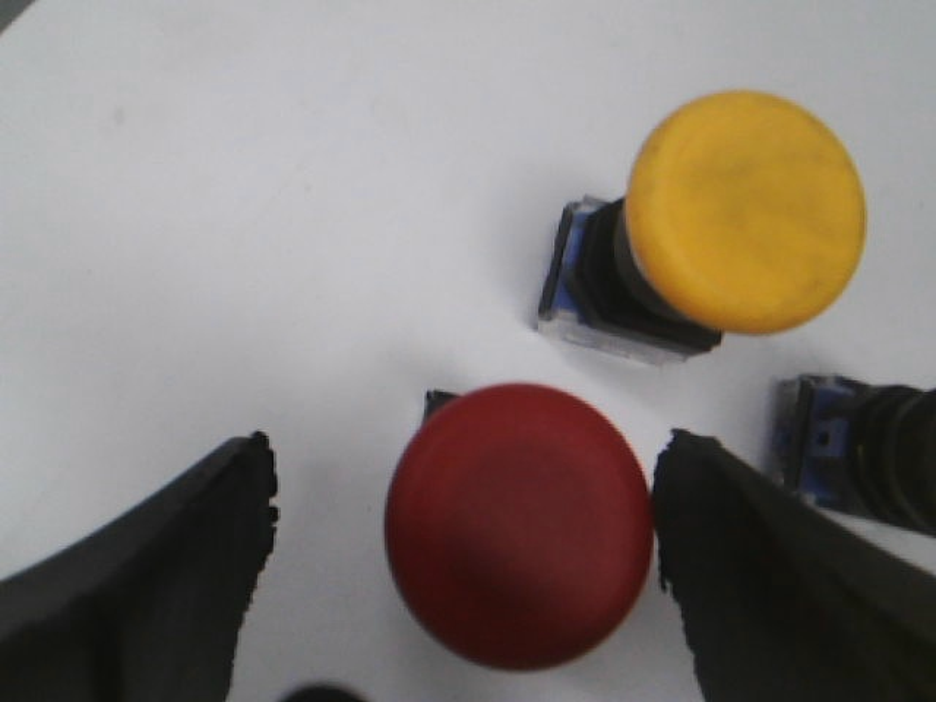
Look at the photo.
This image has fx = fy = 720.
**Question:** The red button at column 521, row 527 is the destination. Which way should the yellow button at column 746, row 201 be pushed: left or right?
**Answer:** Left

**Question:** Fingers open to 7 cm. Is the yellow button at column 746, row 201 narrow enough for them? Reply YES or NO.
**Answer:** YES

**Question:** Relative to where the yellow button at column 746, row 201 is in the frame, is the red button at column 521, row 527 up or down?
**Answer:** Down

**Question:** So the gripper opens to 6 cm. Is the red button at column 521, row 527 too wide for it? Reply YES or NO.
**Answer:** NO

